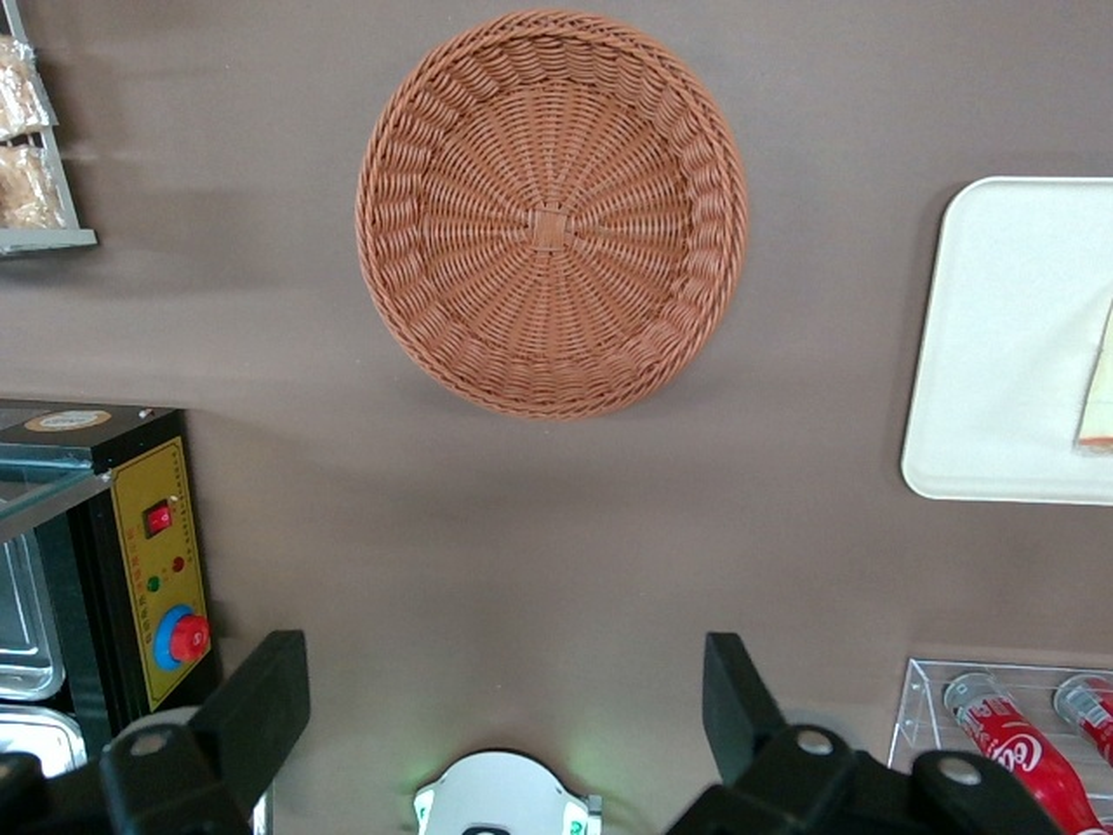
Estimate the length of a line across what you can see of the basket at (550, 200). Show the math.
Actual span ≈ 28.8 cm
Edges: (357, 214), (745, 214)
Span in pixels = 745 − 357 = 388 px
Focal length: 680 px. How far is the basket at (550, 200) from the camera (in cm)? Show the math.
Depth = focal length × actual span ÷ span in pixels = 680 × 28.8 ÷ 388 = 50.5 cm
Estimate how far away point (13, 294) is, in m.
0.607
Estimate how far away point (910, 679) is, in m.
0.646
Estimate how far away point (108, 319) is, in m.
0.607
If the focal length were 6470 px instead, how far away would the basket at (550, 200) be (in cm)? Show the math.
Depth = focal length × actual span ÷ span in pixels = 6470 × 28.8 ÷ 388 = 480.2 cm
